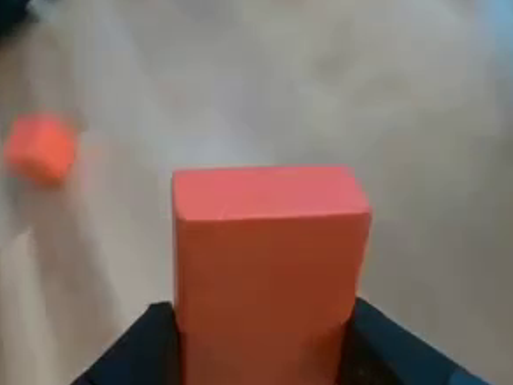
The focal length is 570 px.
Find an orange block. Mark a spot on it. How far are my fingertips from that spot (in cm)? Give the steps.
Where the fingertips would meet: at (252, 326), depth: about 10.9 cm
Orange block: at (269, 220), depth: about 8.8 cm
Ahead = object depth - fingertip depth = 8.8 - 10.9 = -2.1 cm
Right of the fingertips: about 0.1 cm
Down from the fingertips: about -2.0 cm
Straight-line distance = sqrt(ahead^2 + right^2 + down^2) = sqrt((-2.1)^2 + 0.1^2 + (-2.0)^2) = 2.9 cm
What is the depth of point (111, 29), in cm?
41.4
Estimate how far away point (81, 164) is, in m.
0.36
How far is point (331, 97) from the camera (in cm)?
29.5
